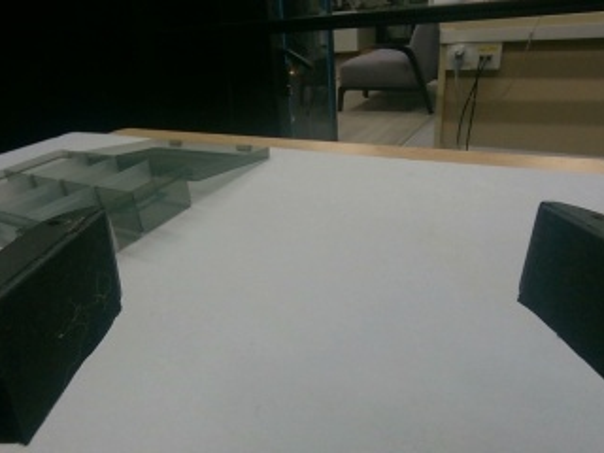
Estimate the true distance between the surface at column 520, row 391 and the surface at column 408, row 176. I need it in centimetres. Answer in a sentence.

The estimated distance from the surface at column 408, row 176 to the surface at column 520, row 391 is 25.3cm.

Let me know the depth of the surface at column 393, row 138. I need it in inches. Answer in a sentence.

In this image, the depth of the surface at column 393, row 138 is roughly 109.5in.

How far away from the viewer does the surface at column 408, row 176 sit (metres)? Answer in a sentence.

From the viewpoint of this photo, the surface at column 408, row 176 is 0.400m away.

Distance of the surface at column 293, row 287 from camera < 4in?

nope

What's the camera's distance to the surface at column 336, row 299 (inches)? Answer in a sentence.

The distance between the lens and the surface at column 336, row 299 is 9.6in.

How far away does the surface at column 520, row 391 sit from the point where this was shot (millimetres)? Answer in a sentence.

The estimated depth of the surface at column 520, row 391 from the camera is 178mm.

